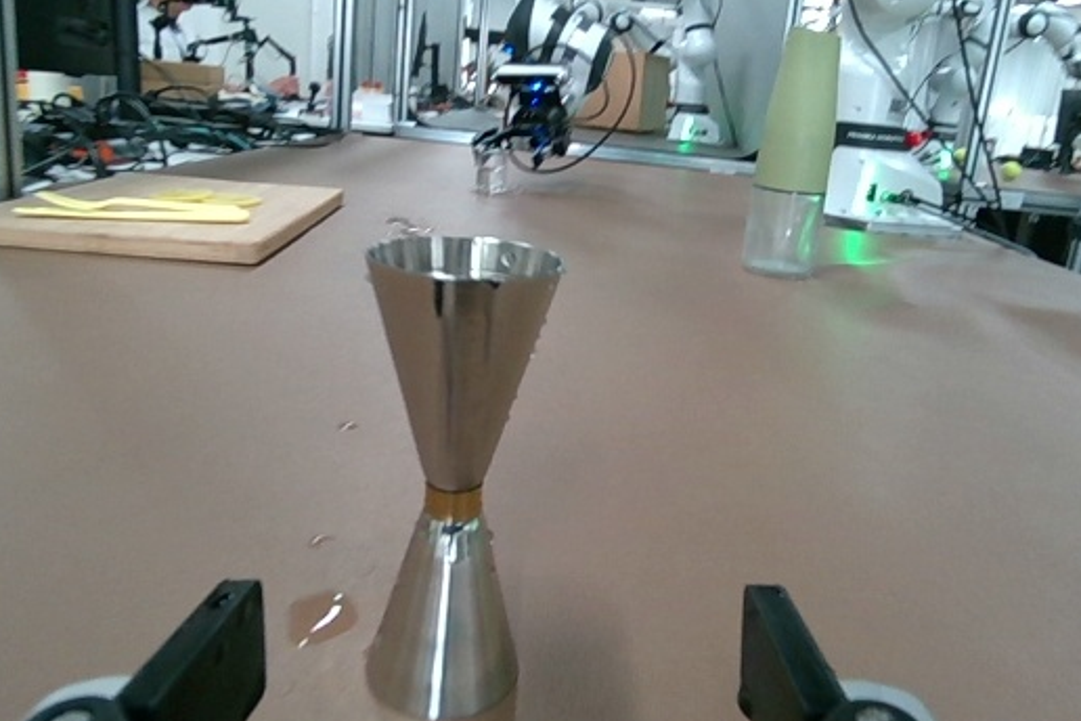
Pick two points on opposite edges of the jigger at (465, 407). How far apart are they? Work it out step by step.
Real size: about 12.1 cm
Opposite edges: (465, 237), (465, 715)
Size in pixels = 715 - 237 = 478 px
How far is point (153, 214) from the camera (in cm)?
67.4
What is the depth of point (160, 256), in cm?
62.0
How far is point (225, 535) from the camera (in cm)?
27.3
